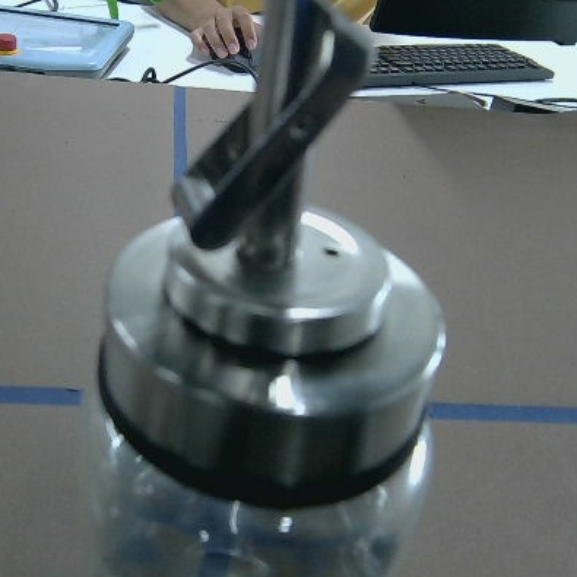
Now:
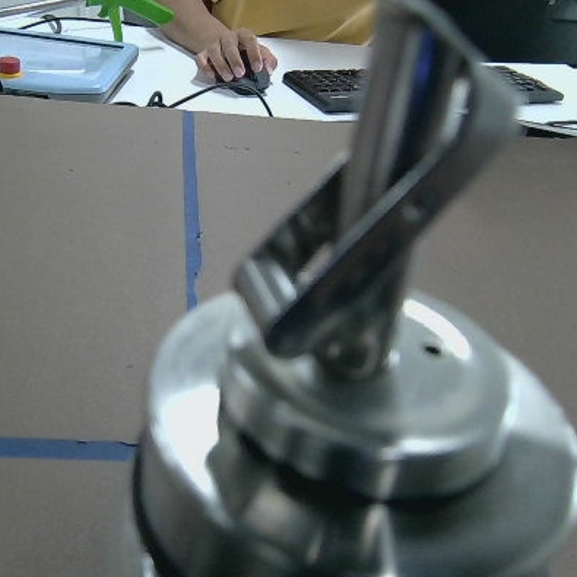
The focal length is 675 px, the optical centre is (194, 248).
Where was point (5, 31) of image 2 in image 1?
[2, 9]
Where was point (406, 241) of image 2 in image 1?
[297, 157]
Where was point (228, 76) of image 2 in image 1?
[223, 53]
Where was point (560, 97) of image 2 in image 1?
[550, 74]
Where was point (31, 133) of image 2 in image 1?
[27, 108]
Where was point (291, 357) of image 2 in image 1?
[213, 248]
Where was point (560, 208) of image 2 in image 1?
[537, 179]
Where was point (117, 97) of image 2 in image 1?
[113, 73]
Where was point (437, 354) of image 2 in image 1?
[335, 255]
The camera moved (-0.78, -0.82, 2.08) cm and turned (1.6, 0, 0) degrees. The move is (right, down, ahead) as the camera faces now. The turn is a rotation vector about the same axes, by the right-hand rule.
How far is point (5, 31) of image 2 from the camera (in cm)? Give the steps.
Same point in image 1: (2, 9)
Lens distortion: small
Without the rotation = (2, 9) rotated by (-1.6, 0, 0) degrees = (4, 30)
Shift in x = 4 − 5 = -1 px, too small to triangulate
Estimated depth ≈ 102.6 cm
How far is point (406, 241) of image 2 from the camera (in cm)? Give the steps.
Same point in image 1: (297, 157)
Lens distortion: small
Without the rotation = (297, 157) rotated by (-1.6, 0, 0) degrees = (297, 176)
Shift in x = 297 − 406 = -109 px
Pixels from centre = 297 − 194 = 103 px
Depth = (focal length × move right − pixels from centre × move ahead) / shift = (675 × (-0.78) − 103 × 2.08) / (-109) = (-526.5 − 214.24) / (-109) = -740.74 / (-109) = 6.8 cm
